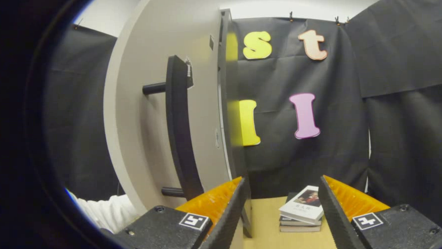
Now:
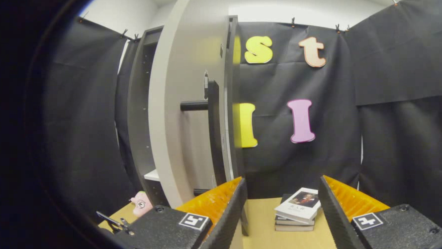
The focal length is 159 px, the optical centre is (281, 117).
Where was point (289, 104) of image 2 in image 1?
[291, 98]
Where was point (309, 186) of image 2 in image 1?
[315, 184]
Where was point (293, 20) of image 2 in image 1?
[290, 14]
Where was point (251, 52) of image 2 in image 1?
[250, 48]
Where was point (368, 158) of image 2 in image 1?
[376, 152]
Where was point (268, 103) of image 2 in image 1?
[270, 98]
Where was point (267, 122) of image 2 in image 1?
[269, 119]
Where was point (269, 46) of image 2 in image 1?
[267, 41]
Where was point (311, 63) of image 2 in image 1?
[312, 56]
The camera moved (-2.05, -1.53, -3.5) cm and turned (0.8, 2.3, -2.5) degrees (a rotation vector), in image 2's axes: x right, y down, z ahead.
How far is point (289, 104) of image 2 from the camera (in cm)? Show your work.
Same point in image 1: (291, 98)
Lens distortion: small
With the camera's turn undone = (291, 98) rotated by (-0.8, -2.3, 2.5) degrees = (285, 101)
Disparity in x = 285 - 289 = -4 px, too small to triangulate
Depth: about 97.1 cm
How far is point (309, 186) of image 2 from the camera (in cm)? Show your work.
Same point in image 1: (315, 184)
Lens distortion: too large to triangulate
Depth: about 98.1 cm
